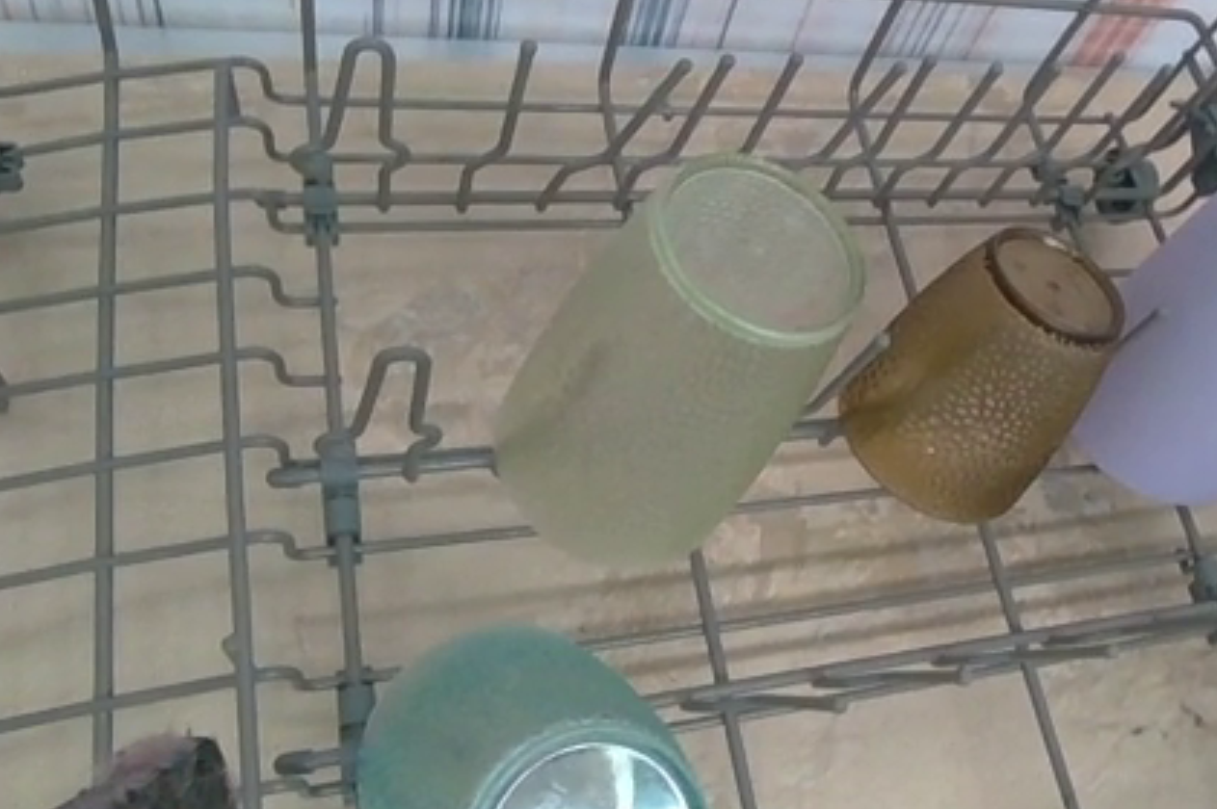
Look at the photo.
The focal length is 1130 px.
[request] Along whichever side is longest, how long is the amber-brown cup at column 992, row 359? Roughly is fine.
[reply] Approximately 10 centimetres.
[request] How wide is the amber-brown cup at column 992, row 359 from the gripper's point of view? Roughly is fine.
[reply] Approximately 6 centimetres.
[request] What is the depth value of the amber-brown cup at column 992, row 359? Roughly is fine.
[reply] Approximately 34 centimetres.
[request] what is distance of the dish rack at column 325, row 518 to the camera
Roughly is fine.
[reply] Approximately 34 centimetres.
